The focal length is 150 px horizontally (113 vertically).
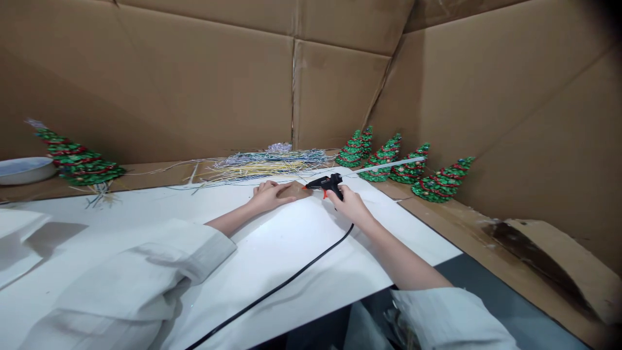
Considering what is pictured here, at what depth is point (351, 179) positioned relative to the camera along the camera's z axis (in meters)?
0.51

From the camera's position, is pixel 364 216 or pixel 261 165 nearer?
pixel 364 216

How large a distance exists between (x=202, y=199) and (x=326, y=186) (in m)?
0.31

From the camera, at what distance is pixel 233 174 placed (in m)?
0.47

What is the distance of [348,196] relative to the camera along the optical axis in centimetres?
30.0

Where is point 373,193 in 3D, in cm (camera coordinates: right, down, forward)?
(19.0, 7.0, 45.3)

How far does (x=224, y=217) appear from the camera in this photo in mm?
289

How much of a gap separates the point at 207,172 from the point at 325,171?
0.39 meters

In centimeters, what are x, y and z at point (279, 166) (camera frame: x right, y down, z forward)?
(-10.3, -4.3, 51.6)

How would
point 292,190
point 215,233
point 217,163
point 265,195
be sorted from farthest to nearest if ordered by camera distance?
point 217,163 > point 292,190 > point 265,195 > point 215,233

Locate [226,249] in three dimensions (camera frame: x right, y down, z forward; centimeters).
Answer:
(-14.1, 16.4, 25.8)

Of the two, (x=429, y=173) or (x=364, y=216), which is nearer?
(x=364, y=216)

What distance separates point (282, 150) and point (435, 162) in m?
0.56

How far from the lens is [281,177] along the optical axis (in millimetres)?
488

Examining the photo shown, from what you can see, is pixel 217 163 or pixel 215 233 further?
pixel 217 163

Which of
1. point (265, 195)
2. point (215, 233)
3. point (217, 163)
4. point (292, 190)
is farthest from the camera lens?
point (217, 163)

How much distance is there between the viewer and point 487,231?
1.149 ft

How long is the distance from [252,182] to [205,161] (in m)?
0.22

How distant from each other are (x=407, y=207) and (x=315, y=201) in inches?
9.78

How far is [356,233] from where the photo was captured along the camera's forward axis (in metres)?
0.33

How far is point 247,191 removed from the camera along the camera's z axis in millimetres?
421

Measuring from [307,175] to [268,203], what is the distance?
0.672ft

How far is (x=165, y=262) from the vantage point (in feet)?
0.65
